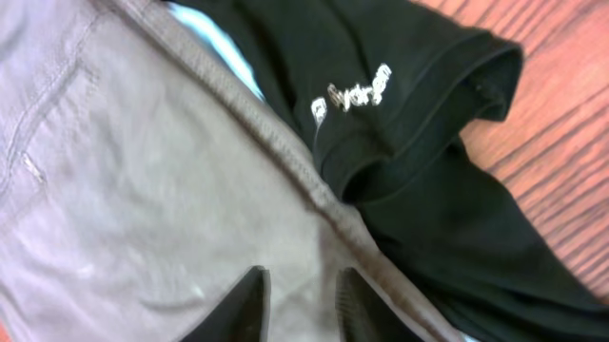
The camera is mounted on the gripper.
Q: Would a person carrying the black garment @ x=453, y=233 over to the wrinkled grey cloth @ x=164, y=191 have to move it toward the right or the left side of the photo?
A: left
Q: Does forward motion of 4 centimetres put the gripper's fingertips on the far side of the point level with the black garment @ x=453, y=233?
A: no
